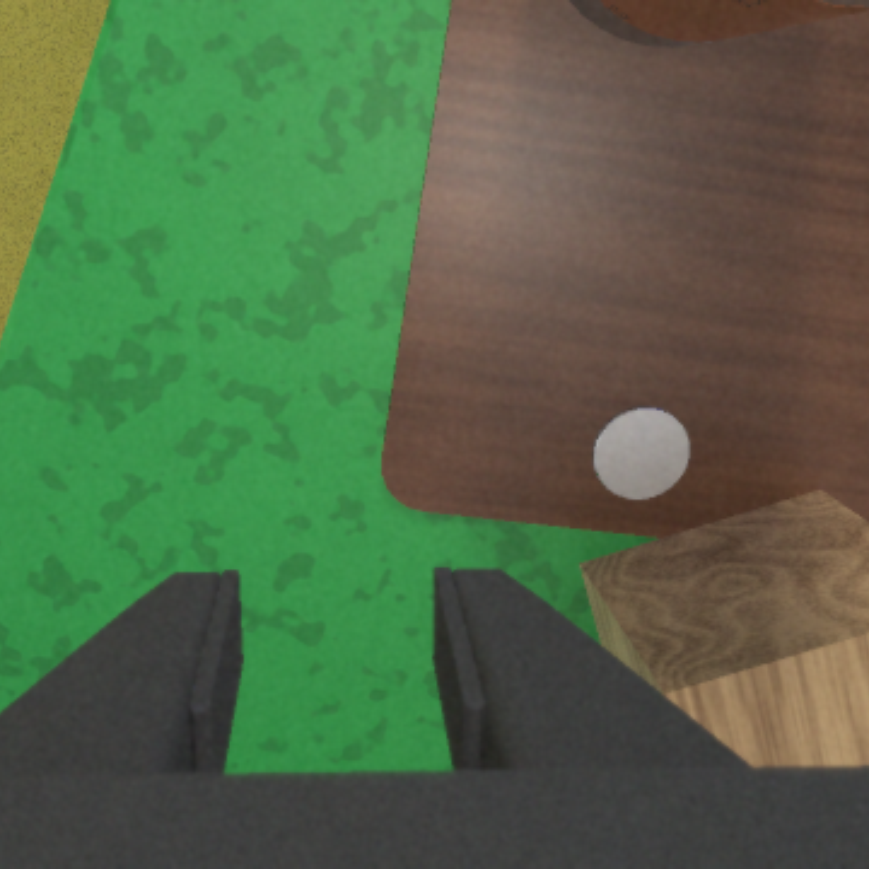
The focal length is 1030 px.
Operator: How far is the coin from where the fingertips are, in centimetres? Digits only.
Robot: 11.8
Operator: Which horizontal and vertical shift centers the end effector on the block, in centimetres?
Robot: right 8.0, down 3.0
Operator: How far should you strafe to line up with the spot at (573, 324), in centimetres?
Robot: right 4.8
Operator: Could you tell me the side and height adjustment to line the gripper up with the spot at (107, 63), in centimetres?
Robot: left 4.3, up 6.5
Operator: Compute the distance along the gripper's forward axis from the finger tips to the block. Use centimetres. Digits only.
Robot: 5.1
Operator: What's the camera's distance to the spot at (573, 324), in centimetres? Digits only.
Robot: 20.9
